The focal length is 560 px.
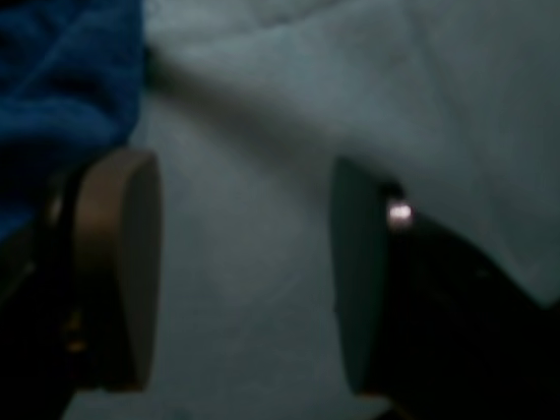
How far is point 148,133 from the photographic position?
8.27 inches

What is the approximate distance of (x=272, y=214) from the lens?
227 millimetres

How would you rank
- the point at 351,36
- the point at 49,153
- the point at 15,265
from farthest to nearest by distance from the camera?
the point at 351,36 > the point at 49,153 > the point at 15,265

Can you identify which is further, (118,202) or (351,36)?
(351,36)

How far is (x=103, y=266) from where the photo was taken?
0.079 meters

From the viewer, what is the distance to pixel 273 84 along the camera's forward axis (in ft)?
0.764

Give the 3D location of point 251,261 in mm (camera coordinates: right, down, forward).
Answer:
(-12, 21, 221)

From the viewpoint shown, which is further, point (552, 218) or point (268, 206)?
point (552, 218)

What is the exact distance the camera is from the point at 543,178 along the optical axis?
0.935ft

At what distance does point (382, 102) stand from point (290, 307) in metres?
0.100

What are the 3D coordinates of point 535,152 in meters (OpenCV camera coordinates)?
(0.125, -0.028, 0.285)

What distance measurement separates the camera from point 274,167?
0.752 feet

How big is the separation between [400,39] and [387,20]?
0.010 m

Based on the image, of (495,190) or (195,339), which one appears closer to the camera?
(195,339)

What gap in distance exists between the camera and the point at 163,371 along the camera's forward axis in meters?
0.205

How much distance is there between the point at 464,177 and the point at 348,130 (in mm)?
63

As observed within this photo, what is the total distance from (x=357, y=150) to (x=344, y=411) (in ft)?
0.362

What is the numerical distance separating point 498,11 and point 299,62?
0.378 ft

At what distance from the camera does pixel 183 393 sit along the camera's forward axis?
20.7 cm

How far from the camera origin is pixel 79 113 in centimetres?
19.7

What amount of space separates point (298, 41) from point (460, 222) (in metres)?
0.110

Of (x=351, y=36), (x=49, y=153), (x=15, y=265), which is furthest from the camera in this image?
(x=351, y=36)

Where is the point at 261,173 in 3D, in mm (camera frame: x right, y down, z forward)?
(-8, -15, 227)
